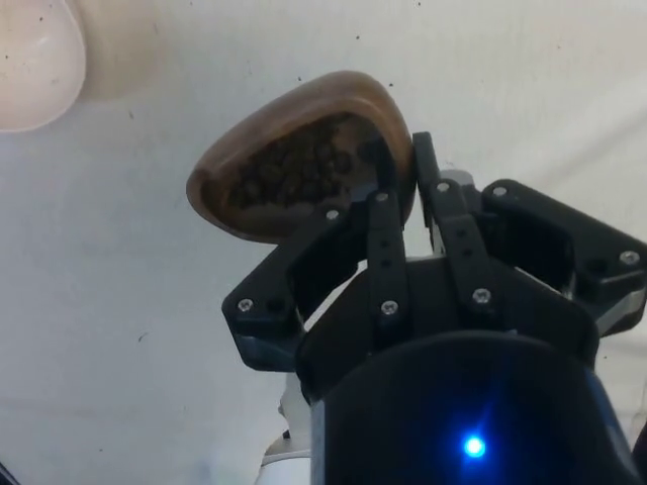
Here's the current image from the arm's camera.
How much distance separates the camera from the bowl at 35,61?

roughly 41.4 centimetres

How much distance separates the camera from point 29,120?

roughly 40.9 centimetres

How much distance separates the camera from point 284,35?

roughly 42.4 centimetres

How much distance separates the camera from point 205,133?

roughly 47.0 centimetres

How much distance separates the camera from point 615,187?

roughly 53.7 centimetres

